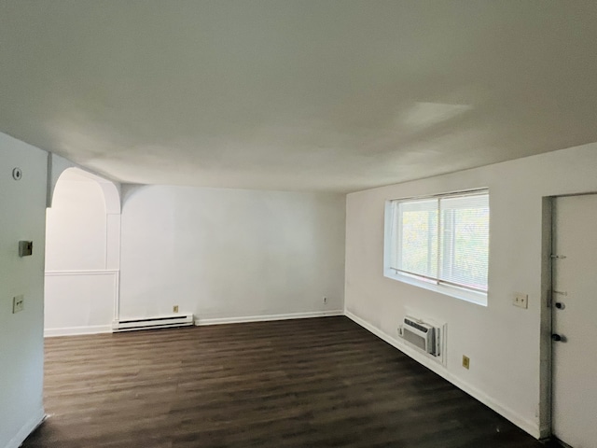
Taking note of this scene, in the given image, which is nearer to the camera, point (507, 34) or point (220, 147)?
point (507, 34)

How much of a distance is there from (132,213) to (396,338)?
13.8 feet

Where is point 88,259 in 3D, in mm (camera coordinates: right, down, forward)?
(-3038, 519, 4383)

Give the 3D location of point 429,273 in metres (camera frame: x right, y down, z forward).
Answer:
(1.63, 0.62, 3.77)

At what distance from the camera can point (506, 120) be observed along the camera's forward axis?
5.20 feet

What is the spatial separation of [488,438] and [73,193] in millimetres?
5486

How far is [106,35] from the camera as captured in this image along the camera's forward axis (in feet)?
2.99

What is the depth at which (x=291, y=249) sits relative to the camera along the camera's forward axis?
5.27 m

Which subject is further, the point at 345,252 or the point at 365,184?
the point at 345,252

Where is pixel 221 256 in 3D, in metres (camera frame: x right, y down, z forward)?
(-1.25, 0.52, 4.94)

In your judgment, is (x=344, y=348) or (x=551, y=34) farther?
(x=344, y=348)

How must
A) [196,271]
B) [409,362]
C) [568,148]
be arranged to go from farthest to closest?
[196,271]
[409,362]
[568,148]

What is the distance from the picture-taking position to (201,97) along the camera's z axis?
4.44 feet

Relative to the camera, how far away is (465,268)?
3.19 m

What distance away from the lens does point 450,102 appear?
4.45 ft

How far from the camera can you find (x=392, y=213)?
4.41 metres

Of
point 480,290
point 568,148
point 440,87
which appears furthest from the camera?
point 480,290

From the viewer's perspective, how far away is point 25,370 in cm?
231

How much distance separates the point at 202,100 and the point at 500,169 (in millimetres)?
2556

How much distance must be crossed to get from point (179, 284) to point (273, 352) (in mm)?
1929

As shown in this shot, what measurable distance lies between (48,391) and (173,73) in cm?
336

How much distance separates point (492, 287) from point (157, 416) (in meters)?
3.12

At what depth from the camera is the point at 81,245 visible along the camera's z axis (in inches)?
172
